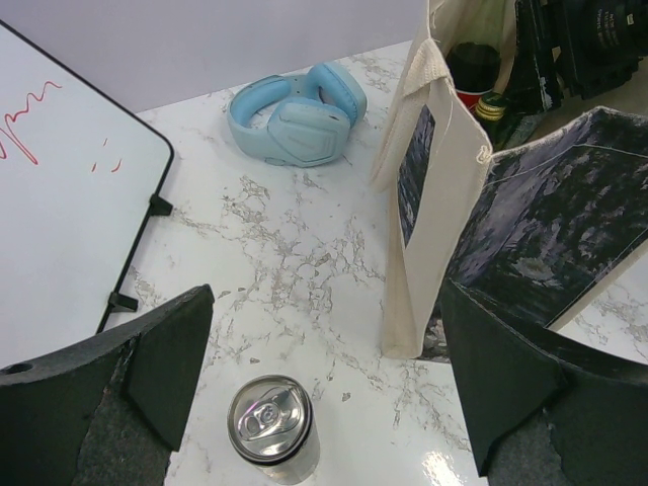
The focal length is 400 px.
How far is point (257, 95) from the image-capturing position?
0.644 meters

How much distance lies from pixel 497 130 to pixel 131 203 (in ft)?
1.420

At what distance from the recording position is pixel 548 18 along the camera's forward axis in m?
0.324

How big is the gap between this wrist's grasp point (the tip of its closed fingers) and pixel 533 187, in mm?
175

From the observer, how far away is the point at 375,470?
0.367 metres

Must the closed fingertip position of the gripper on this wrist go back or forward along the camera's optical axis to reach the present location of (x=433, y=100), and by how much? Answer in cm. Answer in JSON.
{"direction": "forward", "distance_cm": 8.5}

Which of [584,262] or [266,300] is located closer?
[584,262]

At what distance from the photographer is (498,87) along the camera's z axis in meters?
0.444

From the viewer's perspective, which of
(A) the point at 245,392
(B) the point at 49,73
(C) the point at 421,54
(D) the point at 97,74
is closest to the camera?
(C) the point at 421,54

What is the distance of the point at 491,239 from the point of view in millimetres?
288

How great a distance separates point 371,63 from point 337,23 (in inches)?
3.75

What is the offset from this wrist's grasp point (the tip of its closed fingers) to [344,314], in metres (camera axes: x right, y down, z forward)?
(0.019, 0.062, 0.308)

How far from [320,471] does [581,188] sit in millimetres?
320

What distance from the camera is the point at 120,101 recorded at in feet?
2.087

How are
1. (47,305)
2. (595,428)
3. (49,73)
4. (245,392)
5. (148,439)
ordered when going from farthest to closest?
(49,73)
(47,305)
(245,392)
(148,439)
(595,428)

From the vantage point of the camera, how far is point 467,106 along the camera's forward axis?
435mm

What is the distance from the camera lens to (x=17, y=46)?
443 millimetres

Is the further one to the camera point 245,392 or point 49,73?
point 49,73

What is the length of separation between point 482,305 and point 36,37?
668mm

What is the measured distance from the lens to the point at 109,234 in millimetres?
456

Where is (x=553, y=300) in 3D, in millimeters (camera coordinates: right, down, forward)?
(188, 47, 331)

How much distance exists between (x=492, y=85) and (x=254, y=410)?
397mm

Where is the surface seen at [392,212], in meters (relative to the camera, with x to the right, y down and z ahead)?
(0.084, -0.044, 0.534)

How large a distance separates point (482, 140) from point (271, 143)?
1.321 feet

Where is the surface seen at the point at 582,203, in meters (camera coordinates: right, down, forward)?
(0.160, -0.026, 0.249)

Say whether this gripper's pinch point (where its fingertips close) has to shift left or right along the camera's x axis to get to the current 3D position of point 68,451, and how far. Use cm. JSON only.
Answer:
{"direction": "left", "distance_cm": 4.4}

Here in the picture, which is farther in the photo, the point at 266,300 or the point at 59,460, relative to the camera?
the point at 266,300
